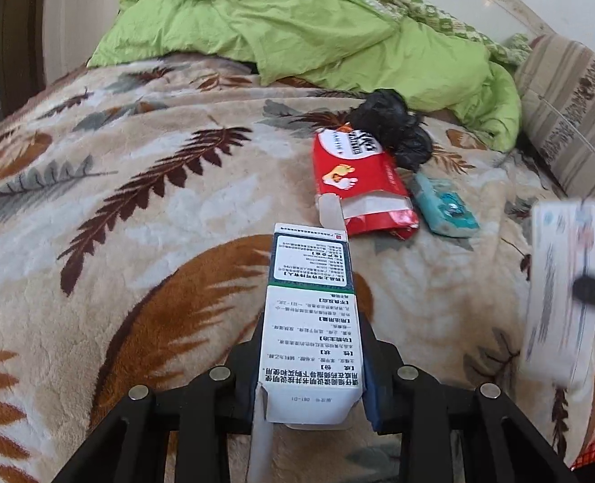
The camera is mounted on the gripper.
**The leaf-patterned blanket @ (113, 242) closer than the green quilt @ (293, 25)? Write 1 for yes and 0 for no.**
1

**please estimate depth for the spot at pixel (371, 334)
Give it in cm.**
9.3 cm.

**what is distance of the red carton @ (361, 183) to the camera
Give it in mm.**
195 mm.

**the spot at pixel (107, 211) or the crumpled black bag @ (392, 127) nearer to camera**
The spot at pixel (107, 211).

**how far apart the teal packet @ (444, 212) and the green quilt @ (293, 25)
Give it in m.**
0.433 m.

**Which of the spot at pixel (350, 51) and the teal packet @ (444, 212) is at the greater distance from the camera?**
The spot at pixel (350, 51).

